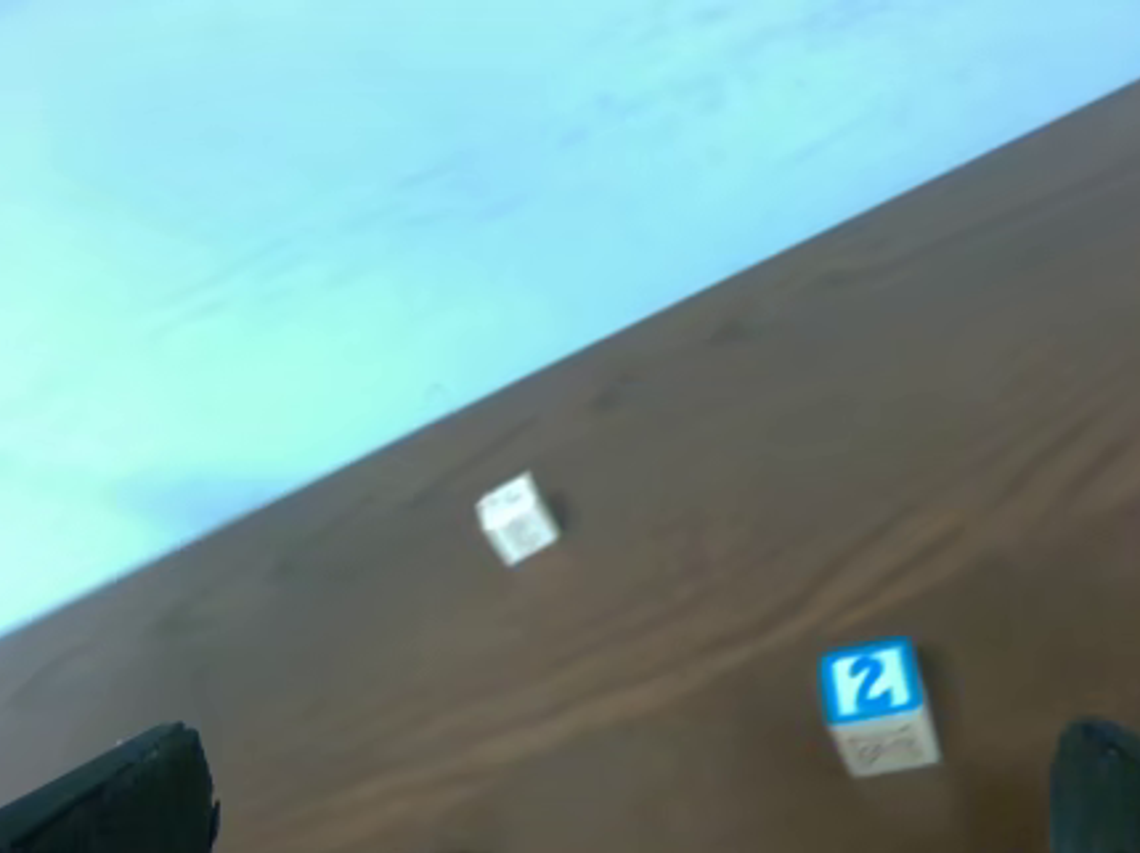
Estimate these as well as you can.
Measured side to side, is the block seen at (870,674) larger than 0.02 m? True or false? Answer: true
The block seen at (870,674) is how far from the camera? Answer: 0.280 m
